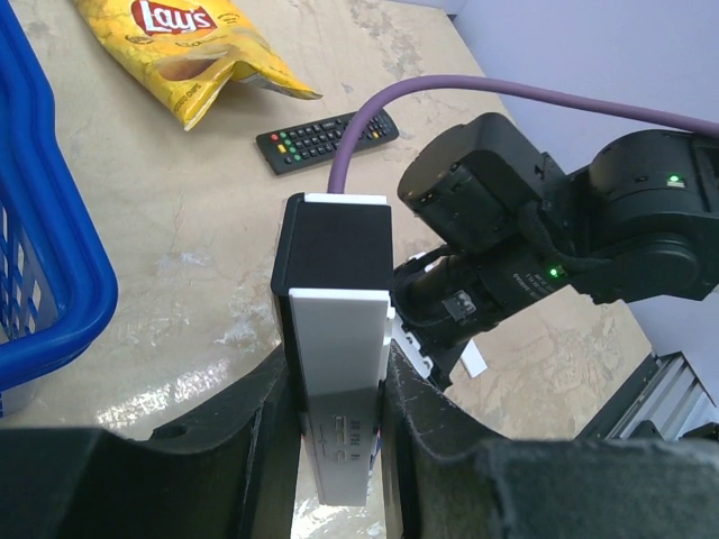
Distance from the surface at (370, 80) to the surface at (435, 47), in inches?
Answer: Roughly 8.1 inches.
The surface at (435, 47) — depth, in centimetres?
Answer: 73.7 centimetres.
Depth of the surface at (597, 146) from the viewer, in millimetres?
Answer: Approximately 716 millimetres.
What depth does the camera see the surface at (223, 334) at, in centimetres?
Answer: 36.3 centimetres.
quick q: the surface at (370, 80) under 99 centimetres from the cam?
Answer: yes
